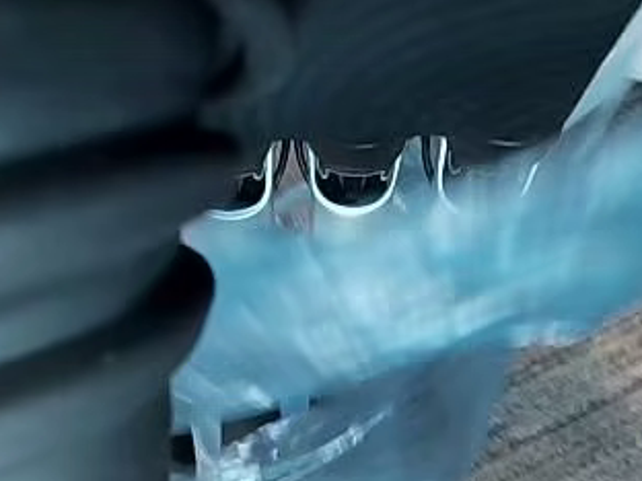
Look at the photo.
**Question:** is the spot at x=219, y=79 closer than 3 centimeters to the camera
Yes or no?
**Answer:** No.

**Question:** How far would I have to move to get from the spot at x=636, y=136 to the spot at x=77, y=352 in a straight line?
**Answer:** 14.5 centimeters.

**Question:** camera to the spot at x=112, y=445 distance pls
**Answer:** 8.8 centimeters.

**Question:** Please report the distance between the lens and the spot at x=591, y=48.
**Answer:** 14.9 centimeters.

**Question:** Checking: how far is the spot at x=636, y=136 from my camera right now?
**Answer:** 16.6 centimeters.

